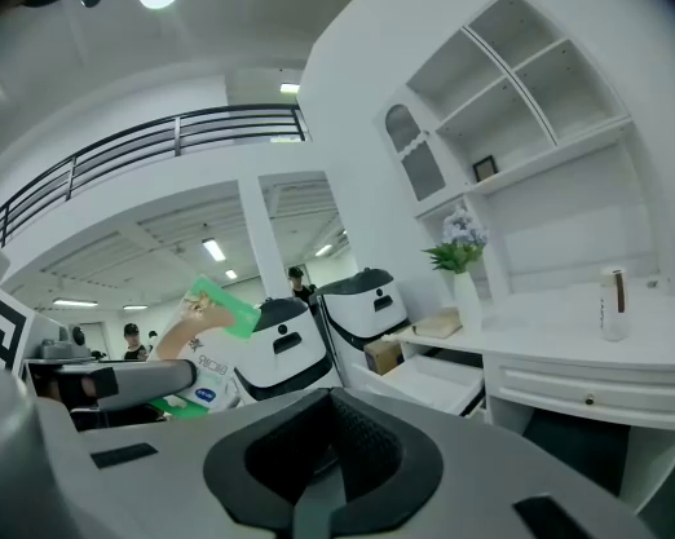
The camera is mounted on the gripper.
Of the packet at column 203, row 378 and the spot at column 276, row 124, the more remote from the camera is the spot at column 276, row 124.
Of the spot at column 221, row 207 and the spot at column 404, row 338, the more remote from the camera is the spot at column 221, row 207.
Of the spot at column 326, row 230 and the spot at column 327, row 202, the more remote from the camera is the spot at column 326, row 230.
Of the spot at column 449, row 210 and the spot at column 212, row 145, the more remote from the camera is the spot at column 212, row 145.
